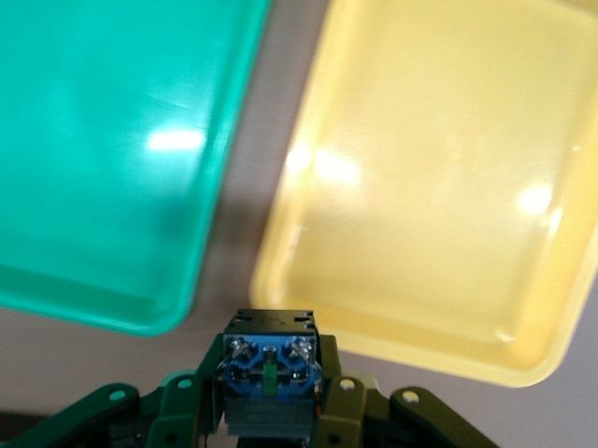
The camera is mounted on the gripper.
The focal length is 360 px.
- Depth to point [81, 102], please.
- Approx. 25.7 cm.
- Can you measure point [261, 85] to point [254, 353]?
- Approx. 20.8 cm.
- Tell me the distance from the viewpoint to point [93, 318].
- Approx. 25.5 cm.
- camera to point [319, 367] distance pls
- Approx. 12.9 cm.
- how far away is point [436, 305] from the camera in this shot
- Approx. 31.0 cm.
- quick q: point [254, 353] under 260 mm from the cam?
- Yes.
